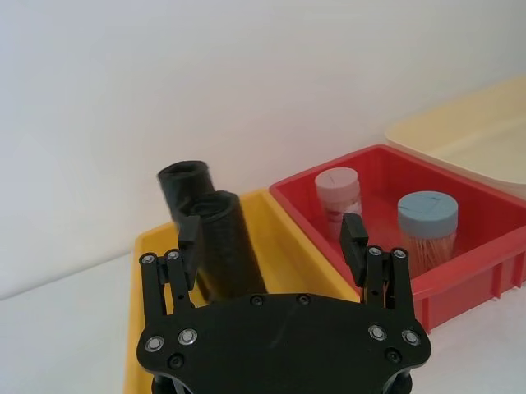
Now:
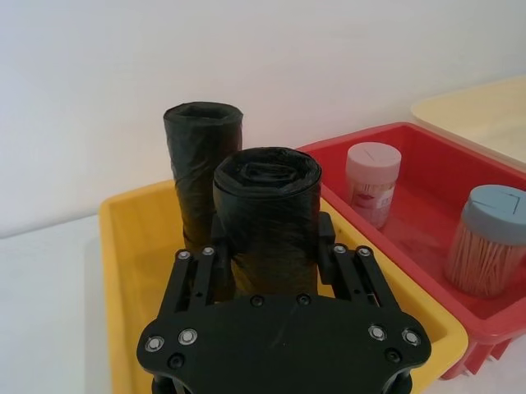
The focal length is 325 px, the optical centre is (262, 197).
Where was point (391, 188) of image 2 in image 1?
[355, 203]
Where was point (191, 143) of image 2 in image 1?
[174, 191]
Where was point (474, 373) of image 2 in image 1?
hidden
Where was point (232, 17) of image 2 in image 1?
[219, 91]
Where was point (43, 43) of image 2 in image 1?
[94, 135]
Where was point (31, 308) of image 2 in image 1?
[96, 316]
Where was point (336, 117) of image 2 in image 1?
[326, 148]
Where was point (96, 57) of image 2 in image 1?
[127, 137]
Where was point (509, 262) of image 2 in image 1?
[436, 252]
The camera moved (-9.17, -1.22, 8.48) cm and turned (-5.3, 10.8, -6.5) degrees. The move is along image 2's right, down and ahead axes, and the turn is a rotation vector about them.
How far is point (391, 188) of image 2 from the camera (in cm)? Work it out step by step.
In image 1: (355, 203)
Lens distortion: small
Corrected for the turn = (355, 203) rotated by (5.3, -10.8, 6.5) degrees = (292, 180)
Parallax in x = 292 - 391 = -99 px
Pixels from centre = 292 - 262 = 30 px
Depth = (focal length * move right - pixels from centre * move ahead) / parallax = (325 * (-9.17) - 30 * 8.48) / (-99) = (-2980.25 - 254.4) / (-99) = -3234.65 / (-99) = 32.7 cm
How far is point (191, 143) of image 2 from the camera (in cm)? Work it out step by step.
In image 1: (174, 191)
Lens distortion: small
Corrected for the turn = (174, 191) rotated by (5.3, -10.8, 6.5) degrees = (106, 145)
Parallax in x = 106 - 191 = -85 px
Pixels from centre = 106 - 262 = -156 px
Depth = (focal length * move right - pixels from centre * move ahead) / parallax = (325 * (-9.17) - (-156) * 8.48) / (-85) = (-2980.25 - (-1322.88)) / (-85) = -1657.37 / (-85) = 19.5 cm
